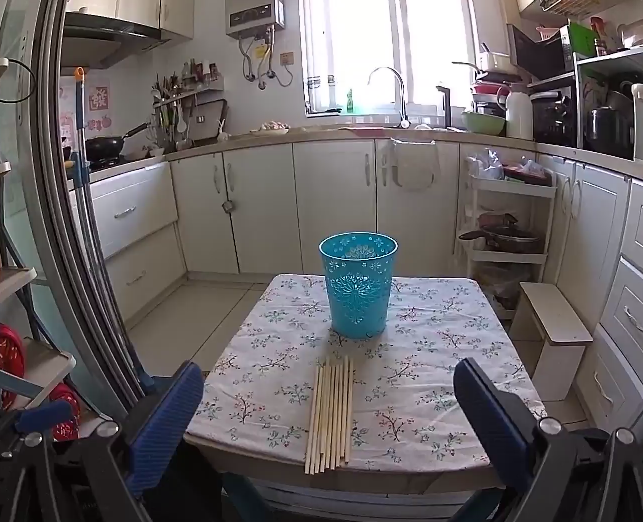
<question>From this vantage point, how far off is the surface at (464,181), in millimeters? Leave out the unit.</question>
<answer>1211</answer>
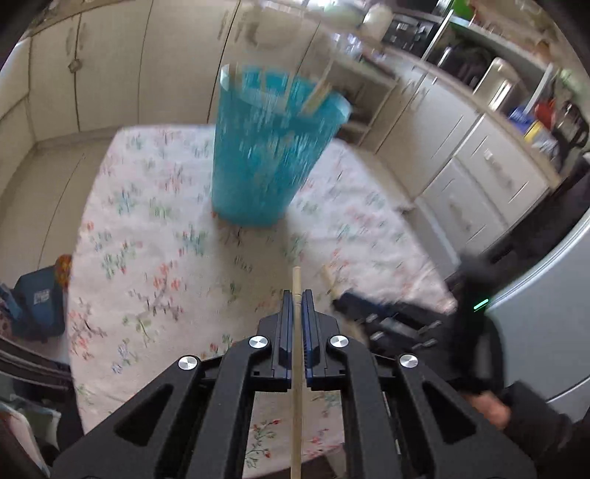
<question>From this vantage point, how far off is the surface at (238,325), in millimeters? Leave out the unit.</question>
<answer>196</answer>
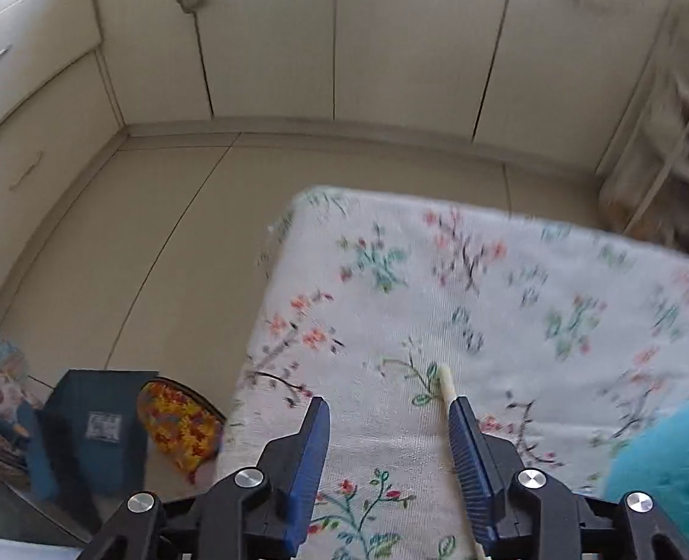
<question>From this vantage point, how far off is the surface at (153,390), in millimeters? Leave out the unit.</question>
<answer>475</answer>
